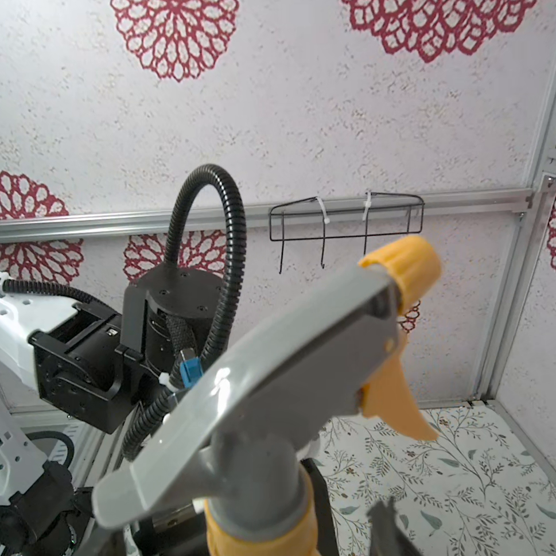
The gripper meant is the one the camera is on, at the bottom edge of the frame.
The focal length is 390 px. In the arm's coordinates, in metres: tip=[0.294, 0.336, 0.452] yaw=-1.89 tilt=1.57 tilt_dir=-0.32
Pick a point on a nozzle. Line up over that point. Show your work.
Nozzle: at (287, 368)
Going straight down, the gripper lands at: (251, 542)
Offset right in the image ≈ 0.010 m
Offset up in the image ≈ 0.009 m
Image right, in the arm's axes = (cos(yaw), sin(yaw)) = (cos(-1.89), sin(-1.89)) = (-0.314, -0.949)
Image up, in the arm's axes = (-sin(yaw), cos(yaw)) = (0.949, -0.314)
Move = offset right · image right + offset up · image up = 0.010 · (-0.314, -0.949) + 0.009 · (0.949, -0.314) = (0.005, -0.012) m
New position = tip + move = (0.294, 0.336) + (0.005, -0.012) = (0.299, 0.324) m
Length of the move = √(0.005² + (-0.012)²) = 0.013 m
Lined up already (within 0.02 m)? 0.013 < 0.02, so yes
